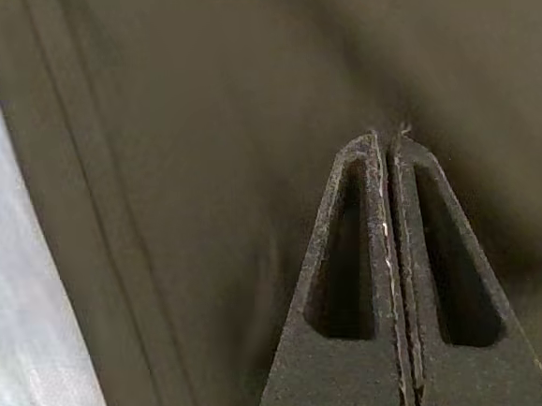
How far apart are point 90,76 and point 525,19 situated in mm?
119

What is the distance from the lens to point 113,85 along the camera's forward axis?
173 mm

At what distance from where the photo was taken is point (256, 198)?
173mm

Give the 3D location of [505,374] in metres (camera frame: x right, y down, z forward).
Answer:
(0.031, 0.022, 0.077)

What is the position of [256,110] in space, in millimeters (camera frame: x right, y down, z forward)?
(-3, -26, 169)

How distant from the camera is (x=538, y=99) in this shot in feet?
0.487

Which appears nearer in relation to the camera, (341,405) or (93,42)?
(341,405)

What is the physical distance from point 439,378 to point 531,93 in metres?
0.098

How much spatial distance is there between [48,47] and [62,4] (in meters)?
0.012

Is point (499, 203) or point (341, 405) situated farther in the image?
point (499, 203)

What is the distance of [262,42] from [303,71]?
0.014 metres

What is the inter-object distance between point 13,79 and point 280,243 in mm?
87

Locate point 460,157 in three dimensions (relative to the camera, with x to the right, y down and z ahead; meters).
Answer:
(0.049, -0.012, 0.152)

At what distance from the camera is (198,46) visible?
0.168 m

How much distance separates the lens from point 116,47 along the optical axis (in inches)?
6.74

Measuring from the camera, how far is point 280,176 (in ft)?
0.560

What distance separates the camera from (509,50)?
0.149 meters

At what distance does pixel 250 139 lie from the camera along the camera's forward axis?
0.561 feet

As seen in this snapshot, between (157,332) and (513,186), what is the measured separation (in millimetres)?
106

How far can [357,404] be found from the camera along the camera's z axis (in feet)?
0.253

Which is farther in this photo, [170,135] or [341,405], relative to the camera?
[170,135]
